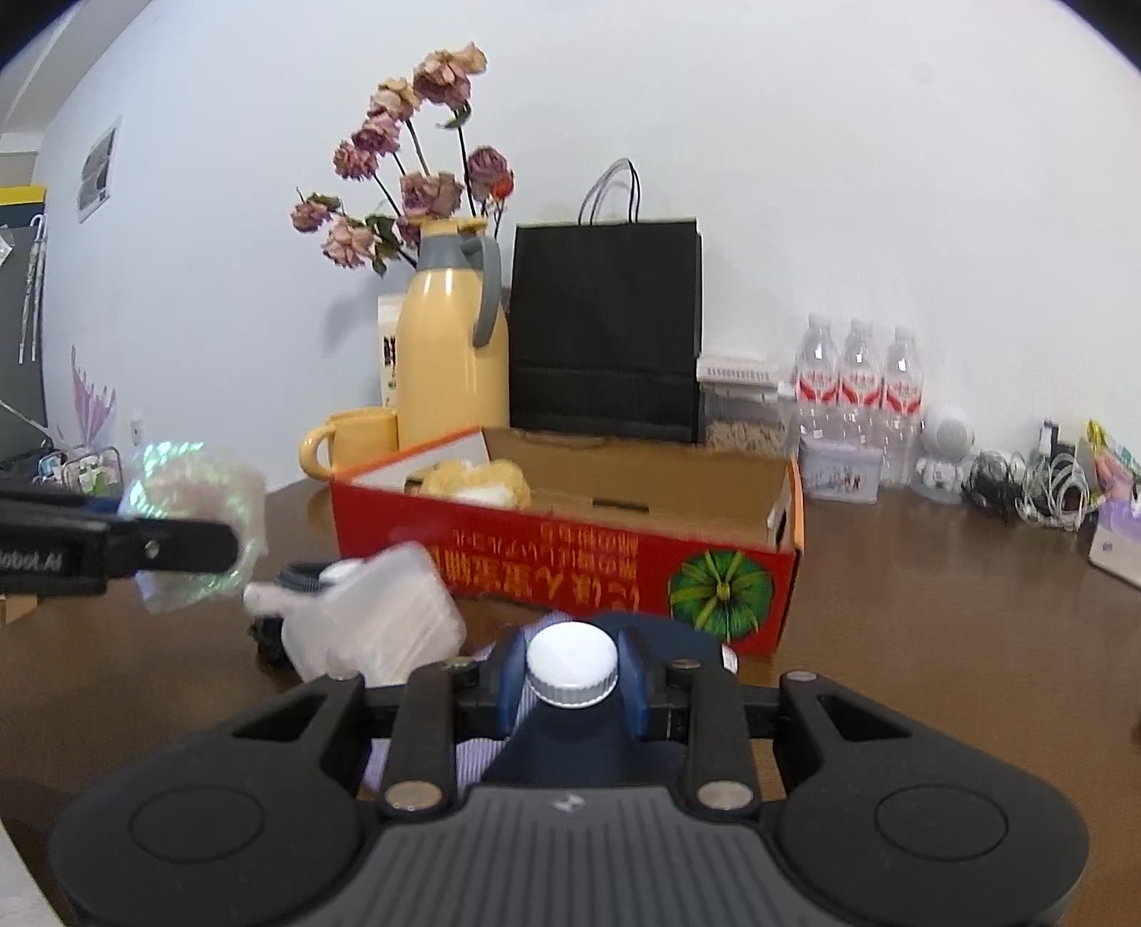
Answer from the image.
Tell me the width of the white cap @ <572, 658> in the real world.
2.1 centimetres.

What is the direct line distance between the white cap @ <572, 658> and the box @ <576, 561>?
18.6 centimetres.

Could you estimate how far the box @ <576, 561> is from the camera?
30.8 centimetres.

